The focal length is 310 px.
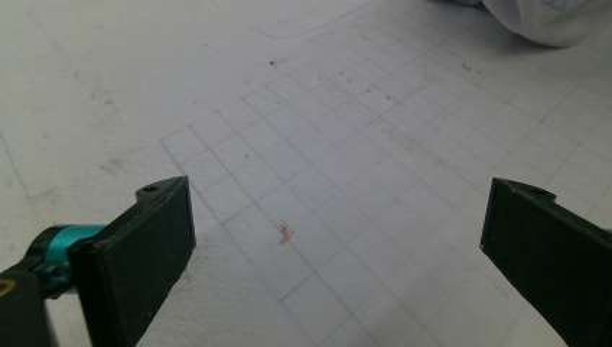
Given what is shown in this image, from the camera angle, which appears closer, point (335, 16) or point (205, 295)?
point (205, 295)

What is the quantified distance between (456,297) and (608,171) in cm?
13.1

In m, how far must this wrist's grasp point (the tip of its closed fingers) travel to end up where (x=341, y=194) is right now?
0.057

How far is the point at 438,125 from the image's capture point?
20.1cm

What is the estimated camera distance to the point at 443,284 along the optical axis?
14.2cm

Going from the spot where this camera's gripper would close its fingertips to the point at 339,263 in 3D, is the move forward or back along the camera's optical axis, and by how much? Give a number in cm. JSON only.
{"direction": "forward", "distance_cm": 3.3}

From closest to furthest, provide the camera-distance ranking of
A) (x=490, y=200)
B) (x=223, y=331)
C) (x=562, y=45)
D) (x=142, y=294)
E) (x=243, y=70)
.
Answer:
(x=142, y=294), (x=490, y=200), (x=223, y=331), (x=243, y=70), (x=562, y=45)

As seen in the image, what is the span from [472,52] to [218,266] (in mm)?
246

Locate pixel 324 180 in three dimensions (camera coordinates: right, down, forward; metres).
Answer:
(0.010, 0.004, 0.174)

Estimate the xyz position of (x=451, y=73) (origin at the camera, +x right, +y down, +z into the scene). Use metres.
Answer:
(0.108, -0.075, 0.232)

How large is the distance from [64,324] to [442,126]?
21.7 cm

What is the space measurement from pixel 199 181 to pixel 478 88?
20.0 centimetres

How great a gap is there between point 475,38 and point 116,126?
0.926 feet

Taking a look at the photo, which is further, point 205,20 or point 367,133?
point 205,20

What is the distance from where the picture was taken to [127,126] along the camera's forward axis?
0.636 feet

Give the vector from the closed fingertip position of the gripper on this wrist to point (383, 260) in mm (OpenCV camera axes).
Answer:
(27, 34, 35)

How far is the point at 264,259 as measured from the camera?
0.482ft

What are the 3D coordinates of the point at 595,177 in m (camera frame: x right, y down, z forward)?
(0.167, 0.002, 0.180)

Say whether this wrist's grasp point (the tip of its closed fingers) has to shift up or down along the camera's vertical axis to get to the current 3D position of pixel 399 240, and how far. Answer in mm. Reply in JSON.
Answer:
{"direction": "down", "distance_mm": 26}

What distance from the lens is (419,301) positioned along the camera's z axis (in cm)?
13.8

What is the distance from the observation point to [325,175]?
17.6cm

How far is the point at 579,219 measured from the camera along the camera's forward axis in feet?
0.237

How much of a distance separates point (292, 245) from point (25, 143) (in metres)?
0.171

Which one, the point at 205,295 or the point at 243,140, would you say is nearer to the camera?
the point at 205,295

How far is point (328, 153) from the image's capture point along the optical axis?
0.185m

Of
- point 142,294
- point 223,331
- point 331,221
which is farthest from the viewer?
point 331,221

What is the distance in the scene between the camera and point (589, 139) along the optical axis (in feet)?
0.647
